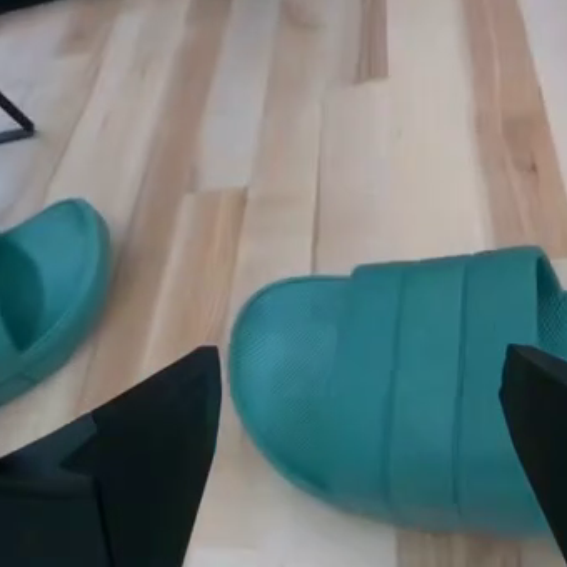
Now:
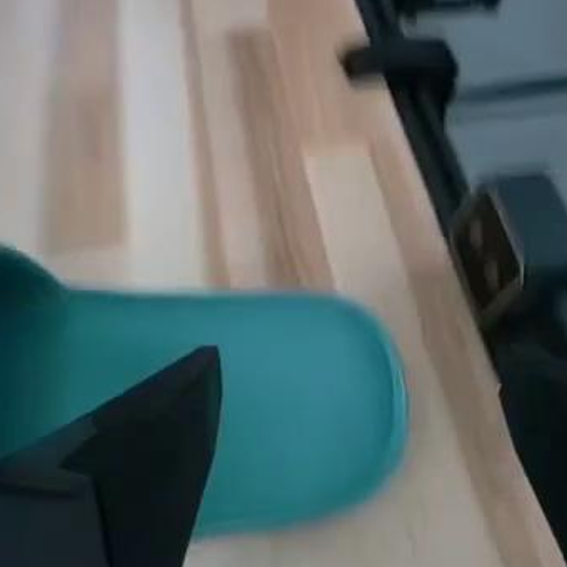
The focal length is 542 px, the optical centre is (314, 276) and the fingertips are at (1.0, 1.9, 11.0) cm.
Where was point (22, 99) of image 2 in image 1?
[449, 118]
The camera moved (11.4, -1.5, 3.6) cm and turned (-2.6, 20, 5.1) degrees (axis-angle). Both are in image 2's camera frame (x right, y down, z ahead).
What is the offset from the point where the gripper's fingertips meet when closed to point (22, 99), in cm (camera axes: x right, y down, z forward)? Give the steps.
In image 1: (449, 118)
Lens distortion: small
Corrected for the turn = (449, 118) rotated by (2.6, -20, -5.1) degrees = (242, 91)
Parallax in x = 242 − 22 = 220 px
Pixels from centre = 242 − 314 = -72 px
Depth = (focal length × move right − pixels from centre × move ahead) / parallax = (542 × 11.4 − (-72) × 3.6) / 220 = (6178.8 − (-259.2)) / 220 = 6438 / 220 = 29.3 cm
Right of the camera ≈ -15.9 cm
Down from the camera ≈ -9.7 cm
From the fingertips = (right, down, depth) − fingertips = (-15.9, -9.7, 29.3) − (1.0, 1.9, 11.0) = (-16.9, -11.6, 18.3) cm
Between the fingers? no
